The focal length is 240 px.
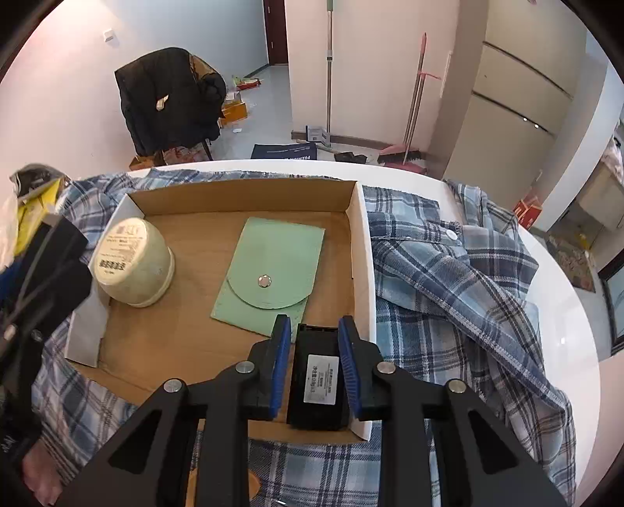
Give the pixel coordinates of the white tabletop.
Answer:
[554,296]

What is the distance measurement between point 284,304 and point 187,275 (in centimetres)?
9.4

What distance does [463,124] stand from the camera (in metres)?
0.770

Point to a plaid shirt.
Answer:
(449, 281)

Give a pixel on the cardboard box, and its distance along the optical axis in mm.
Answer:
(363, 250), 158 mm

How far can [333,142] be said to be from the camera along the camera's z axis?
1530mm

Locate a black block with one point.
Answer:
(318, 374)

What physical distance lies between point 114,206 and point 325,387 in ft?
1.037

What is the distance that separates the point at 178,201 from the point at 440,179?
1.261 meters

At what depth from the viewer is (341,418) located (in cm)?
12.2

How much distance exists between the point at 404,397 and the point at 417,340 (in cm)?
11.7

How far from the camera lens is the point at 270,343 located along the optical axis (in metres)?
0.096

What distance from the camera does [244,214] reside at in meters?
0.220

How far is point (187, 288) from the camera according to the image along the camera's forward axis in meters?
0.185

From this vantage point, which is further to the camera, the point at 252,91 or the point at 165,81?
the point at 252,91

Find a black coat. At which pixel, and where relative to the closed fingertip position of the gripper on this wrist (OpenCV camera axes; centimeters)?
[172, 98], offset (-74.1, -90.3, 76.7)

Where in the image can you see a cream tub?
(133, 265)

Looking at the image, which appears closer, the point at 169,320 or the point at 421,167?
the point at 169,320

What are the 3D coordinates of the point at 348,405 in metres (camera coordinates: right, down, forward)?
(0.022, 0.088, 0.125)

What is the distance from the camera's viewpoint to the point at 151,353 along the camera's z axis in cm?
15.6

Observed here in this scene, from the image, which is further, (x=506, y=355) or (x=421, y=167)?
(x=421, y=167)

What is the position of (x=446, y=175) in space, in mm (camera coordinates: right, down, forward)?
(691, -435, 1026)

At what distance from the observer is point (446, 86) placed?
91.8cm
